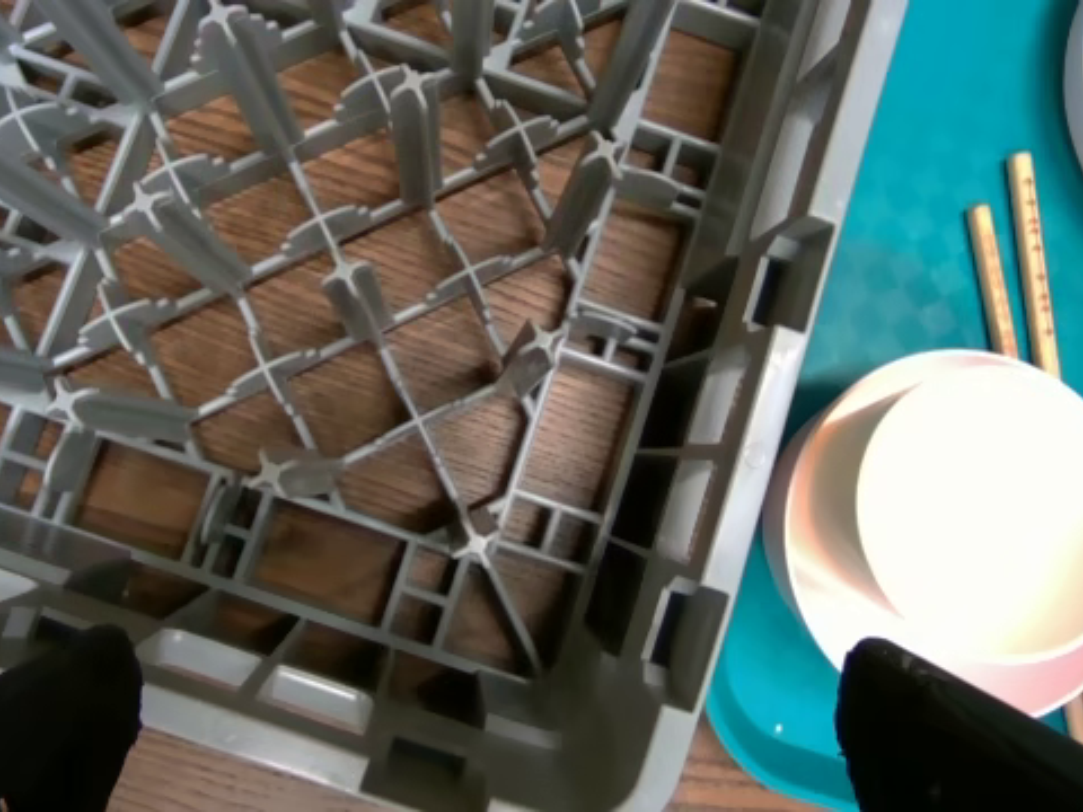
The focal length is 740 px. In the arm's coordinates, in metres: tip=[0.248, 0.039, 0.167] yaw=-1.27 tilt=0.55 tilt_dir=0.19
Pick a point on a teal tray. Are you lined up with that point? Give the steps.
Teal tray: pixel (969, 111)
Spot straight below the gripper: (455, 547)
Error right in the picture ≈ 0.202 m
Error up in the picture ≈ 0.172 m
Picture right, in the arm's axes = (cos(yaw), sin(yaw)) = (cos(-1.27), sin(-1.27)) = (0.296, -0.955)
Picture up, in the arm's axes = (-sin(yaw), cos(yaw)) = (0.955, 0.296)
Move = error right × picture right + error up × picture up = 0.202 × (0.296, -0.955) + 0.172 × (0.955, 0.296) = (0.224, -0.142) m
New position = tip + move = (0.248, 0.039) + (0.224, -0.142) = (0.472, -0.103) m
Length of the move = √(0.224² + (-0.142)²) = 0.265 m
Lined up (within 0.02 m)? 0.265 ≥ 0.02, so no
